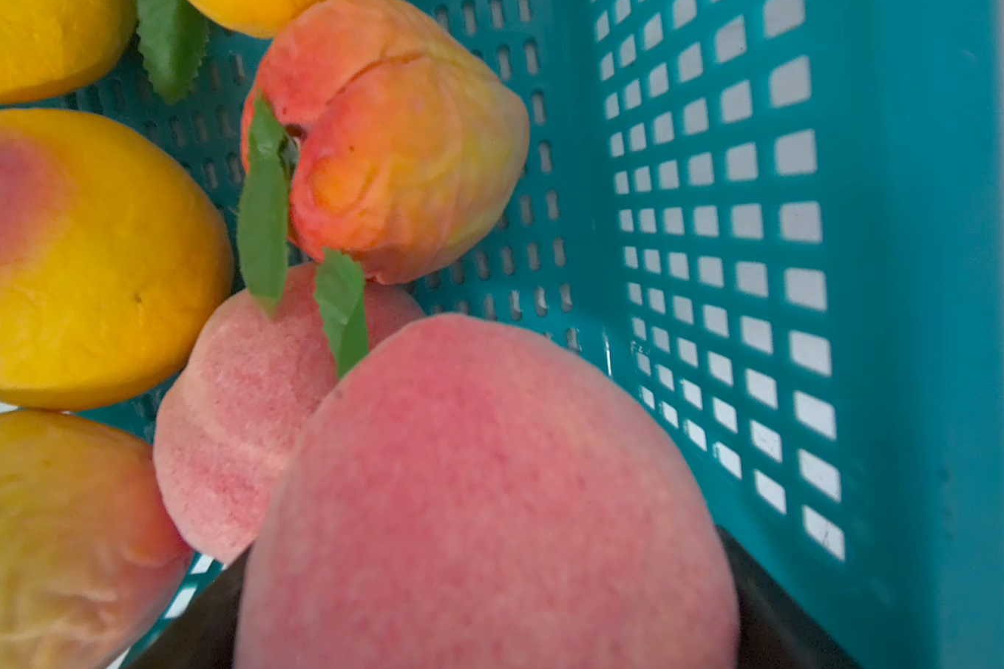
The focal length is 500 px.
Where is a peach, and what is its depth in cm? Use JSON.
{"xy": [486, 565], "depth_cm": 6.0}
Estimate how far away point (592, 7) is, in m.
0.15
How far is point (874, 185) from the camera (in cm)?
7.5
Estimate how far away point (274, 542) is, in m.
0.07
